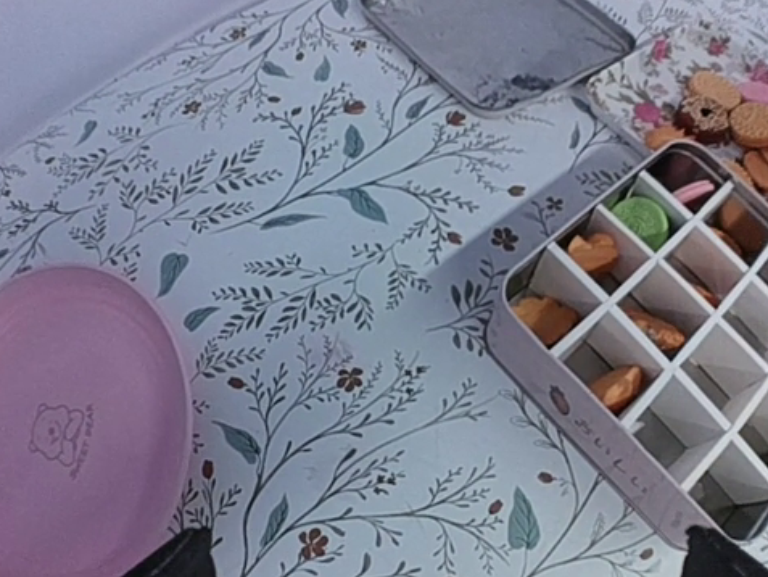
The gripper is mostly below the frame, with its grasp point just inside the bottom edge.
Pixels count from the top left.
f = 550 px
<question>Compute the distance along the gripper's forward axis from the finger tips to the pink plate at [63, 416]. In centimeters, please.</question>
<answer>Approximately 13.9 centimeters</answer>
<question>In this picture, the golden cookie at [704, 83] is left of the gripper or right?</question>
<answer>Right</answer>
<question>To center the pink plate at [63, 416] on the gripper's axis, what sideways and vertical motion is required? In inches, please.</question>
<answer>8.8 inches to the left, 3.6 inches down</answer>
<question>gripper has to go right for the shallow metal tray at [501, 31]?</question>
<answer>Yes</answer>
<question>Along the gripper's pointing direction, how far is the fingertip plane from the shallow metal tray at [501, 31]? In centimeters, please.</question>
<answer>Approximately 42.1 centimeters</answer>
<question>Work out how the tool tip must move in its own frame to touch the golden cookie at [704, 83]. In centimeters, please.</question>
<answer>21.7 centimeters to the right, 6.9 centimeters up, 38.5 centimeters forward</answer>
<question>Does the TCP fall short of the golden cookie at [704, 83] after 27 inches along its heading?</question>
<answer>No</answer>
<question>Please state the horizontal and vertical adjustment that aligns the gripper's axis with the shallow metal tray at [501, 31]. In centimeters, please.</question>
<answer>4.4 centimeters to the right, 9.9 centimeters up</answer>
